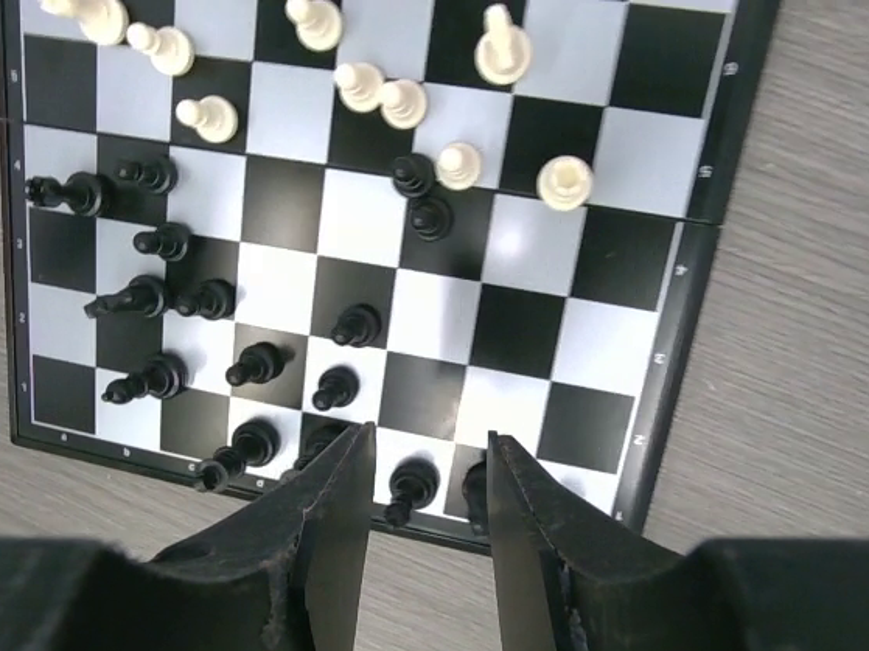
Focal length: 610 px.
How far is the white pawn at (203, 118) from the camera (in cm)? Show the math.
True span ≈ 2.2 cm
Edge pixels: (177, 118), (237, 118)
Apparent span = 237 - 177 = 60 px
Depth = focal length · true span / apparent span = 610 · 2.2 / 60 = 22.4 cm
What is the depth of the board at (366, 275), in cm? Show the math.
True span ≈ 28.0 cm
Edge pixels: (6, 275), (708, 275)
Apparent span = 708 - 6 = 702 px
Depth = focal length · true span / apparent span = 610 · 28.0 / 702 = 24.3 cm
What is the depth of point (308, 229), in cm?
22.7
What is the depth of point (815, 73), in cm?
20.2
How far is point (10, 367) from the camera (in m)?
0.267
